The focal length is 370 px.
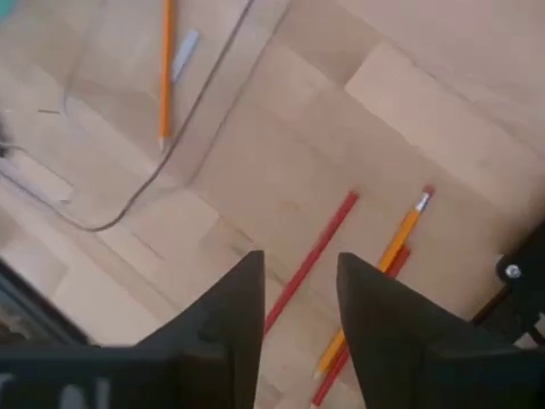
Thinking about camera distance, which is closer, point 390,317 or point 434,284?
point 390,317

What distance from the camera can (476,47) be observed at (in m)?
0.260

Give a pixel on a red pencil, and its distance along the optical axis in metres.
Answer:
(311, 260), 0.307 metres

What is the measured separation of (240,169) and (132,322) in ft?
0.601

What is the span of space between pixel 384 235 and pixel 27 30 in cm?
36.4

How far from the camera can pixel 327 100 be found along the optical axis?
0.940 feet

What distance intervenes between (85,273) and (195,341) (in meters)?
0.344

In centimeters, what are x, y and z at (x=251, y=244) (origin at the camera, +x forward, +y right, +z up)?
(31.6, -1.8, -3.5)

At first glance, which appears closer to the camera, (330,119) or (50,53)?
(330,119)

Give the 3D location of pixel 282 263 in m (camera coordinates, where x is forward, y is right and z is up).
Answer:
(0.312, 0.008, -0.049)

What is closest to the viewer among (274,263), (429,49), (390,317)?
(390,317)

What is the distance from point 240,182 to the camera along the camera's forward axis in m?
0.310

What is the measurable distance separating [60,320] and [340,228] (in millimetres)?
292

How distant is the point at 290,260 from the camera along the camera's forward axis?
311 millimetres

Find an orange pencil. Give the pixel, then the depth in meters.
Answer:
[387, 256], 0.290 meters

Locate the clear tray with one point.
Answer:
[165, 68]

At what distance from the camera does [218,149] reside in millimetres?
310

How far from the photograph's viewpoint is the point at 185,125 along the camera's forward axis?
0.313 metres

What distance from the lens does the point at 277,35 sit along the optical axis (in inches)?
11.32

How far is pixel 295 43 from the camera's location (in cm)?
28.5
